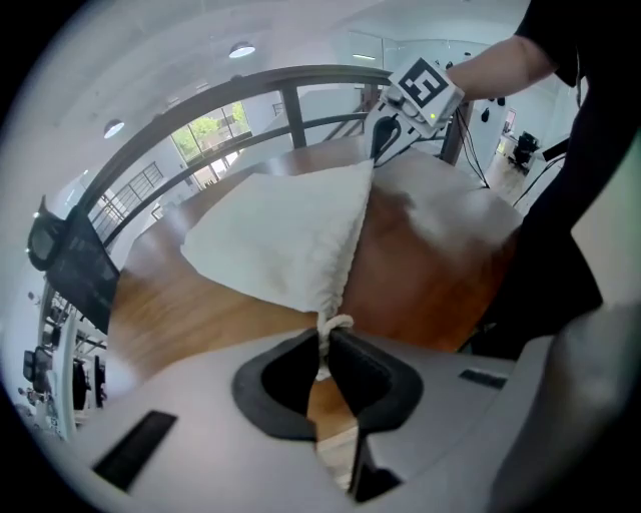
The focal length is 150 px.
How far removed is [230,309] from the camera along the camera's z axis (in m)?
0.16

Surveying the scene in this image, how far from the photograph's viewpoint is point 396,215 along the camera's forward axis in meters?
0.21

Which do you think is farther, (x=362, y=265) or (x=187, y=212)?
(x=187, y=212)

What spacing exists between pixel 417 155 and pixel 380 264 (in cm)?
39.6

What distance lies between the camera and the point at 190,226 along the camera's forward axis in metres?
0.27

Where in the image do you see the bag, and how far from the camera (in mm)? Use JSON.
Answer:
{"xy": [290, 240], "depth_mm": 197}

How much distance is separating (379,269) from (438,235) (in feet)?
0.36

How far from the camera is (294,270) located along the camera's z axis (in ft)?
0.57

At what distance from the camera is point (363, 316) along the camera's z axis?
0.14 m

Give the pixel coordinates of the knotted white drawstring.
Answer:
(333,325)

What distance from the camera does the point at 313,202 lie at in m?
0.23

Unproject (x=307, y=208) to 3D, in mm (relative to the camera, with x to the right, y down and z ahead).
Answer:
(-18, -70, 227)

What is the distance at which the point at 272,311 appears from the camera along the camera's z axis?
154 millimetres

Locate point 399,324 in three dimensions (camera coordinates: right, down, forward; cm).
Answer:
(7.8, 6.9, 13.0)

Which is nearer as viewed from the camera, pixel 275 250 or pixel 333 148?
pixel 275 250

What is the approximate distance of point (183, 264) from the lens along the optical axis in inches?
8.41

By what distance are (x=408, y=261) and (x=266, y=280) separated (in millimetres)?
172

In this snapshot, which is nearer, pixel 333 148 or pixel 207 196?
pixel 207 196

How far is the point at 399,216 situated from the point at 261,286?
0.709ft
